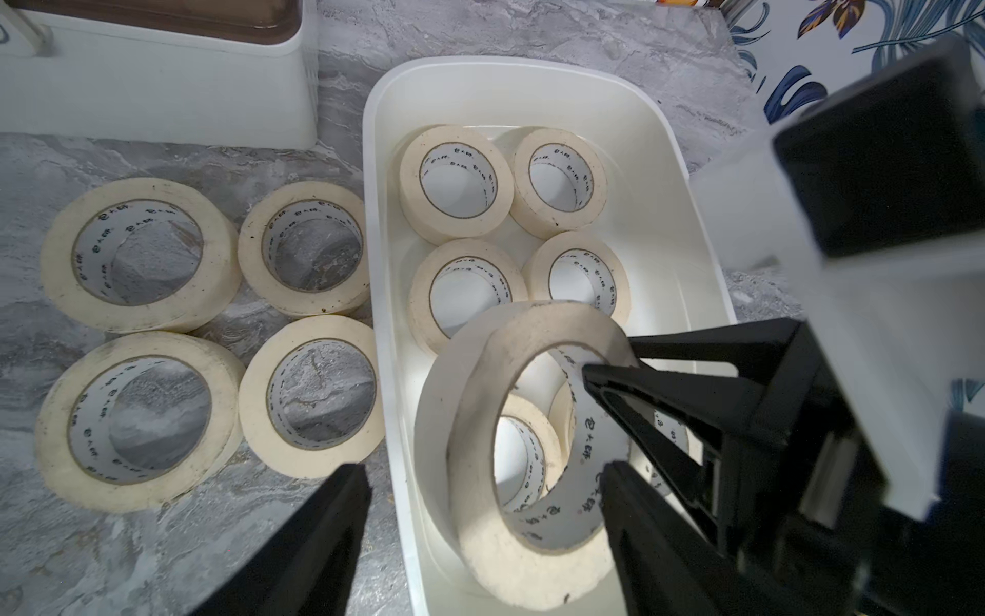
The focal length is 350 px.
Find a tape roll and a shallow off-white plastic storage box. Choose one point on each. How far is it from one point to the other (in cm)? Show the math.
Tape roll: at (94, 225), depth ~ 26.0 cm
Shallow off-white plastic storage box: at (223, 84), depth ~ 25.3 cm
Gap in the image plane ~ 14.2 cm
Depth gap = 26.0 - 25.3 = 0.7 cm
Distance = sqrt(gap in the image plane**2 + depth gap**2) = sqrt(14.2**2 + 0.7**2) = 14.2 cm
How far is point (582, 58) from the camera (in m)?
0.490
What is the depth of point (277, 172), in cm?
33.8
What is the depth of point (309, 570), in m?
0.063
